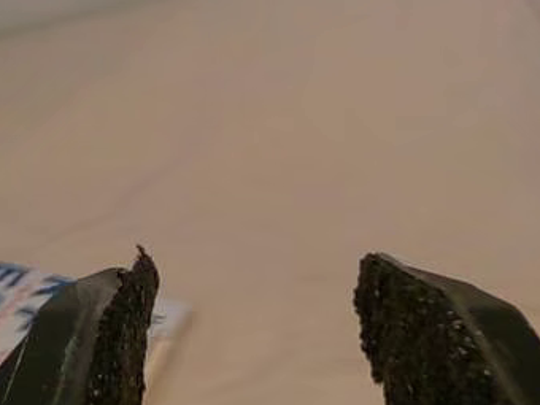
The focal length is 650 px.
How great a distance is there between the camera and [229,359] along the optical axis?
450 millimetres

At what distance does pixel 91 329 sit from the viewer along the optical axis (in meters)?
0.074

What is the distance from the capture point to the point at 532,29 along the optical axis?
0.644 m

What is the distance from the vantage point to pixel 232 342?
461 mm

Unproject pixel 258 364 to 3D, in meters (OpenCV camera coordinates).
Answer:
(-0.009, 0.112, 0.443)

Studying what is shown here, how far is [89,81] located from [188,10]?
0.172m

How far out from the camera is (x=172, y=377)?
0.449 m

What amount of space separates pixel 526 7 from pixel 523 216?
0.949ft

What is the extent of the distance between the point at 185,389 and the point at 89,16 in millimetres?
653

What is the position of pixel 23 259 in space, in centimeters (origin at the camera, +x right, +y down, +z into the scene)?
(-22.6, 5.3, 56.7)

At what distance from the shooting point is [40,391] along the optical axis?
0.065 metres

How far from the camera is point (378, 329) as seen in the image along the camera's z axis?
10.5 cm

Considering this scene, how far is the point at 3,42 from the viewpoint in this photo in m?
0.925

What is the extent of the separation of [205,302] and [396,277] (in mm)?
402

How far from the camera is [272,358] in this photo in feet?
1.456

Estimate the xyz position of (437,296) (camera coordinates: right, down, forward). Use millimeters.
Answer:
(21, 12, 86)
